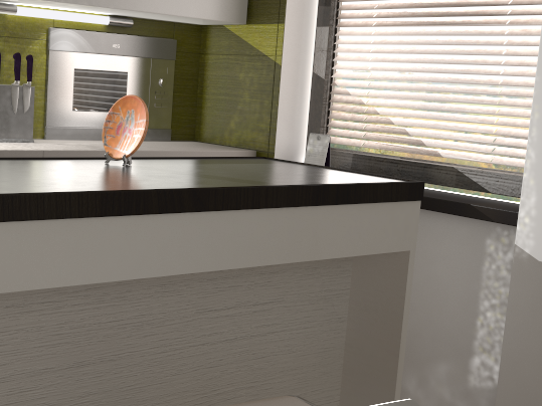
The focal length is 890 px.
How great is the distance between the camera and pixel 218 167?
101 inches

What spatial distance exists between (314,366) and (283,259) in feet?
1.89

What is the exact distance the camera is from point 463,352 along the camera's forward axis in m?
3.22

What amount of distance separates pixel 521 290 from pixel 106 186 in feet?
5.08

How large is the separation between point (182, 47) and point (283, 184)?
6.79ft

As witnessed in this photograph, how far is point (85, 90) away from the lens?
381 cm

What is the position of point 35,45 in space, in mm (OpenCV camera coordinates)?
(-973, -653, 3632)

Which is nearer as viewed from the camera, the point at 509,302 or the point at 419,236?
the point at 509,302

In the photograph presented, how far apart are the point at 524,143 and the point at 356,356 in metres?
1.07

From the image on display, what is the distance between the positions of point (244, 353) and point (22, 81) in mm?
1755

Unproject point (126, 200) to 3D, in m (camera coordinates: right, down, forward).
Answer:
(-0.30, -0.01, 1.86)

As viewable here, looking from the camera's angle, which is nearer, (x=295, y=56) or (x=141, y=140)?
(x=141, y=140)

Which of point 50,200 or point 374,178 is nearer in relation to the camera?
point 50,200

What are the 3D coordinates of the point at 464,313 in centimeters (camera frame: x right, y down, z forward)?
(68, 39, 321)

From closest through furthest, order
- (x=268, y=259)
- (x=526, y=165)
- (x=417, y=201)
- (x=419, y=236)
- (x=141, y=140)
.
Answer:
(x=268, y=259), (x=141, y=140), (x=417, y=201), (x=526, y=165), (x=419, y=236)

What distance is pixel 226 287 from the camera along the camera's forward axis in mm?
2377

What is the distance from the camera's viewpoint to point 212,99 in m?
4.17

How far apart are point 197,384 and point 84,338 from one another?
398 millimetres

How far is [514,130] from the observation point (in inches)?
129

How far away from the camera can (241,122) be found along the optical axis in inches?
159

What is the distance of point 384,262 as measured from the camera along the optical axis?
2.62 m

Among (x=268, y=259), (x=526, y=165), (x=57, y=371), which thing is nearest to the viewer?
(x=57, y=371)

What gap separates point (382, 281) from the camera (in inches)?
104
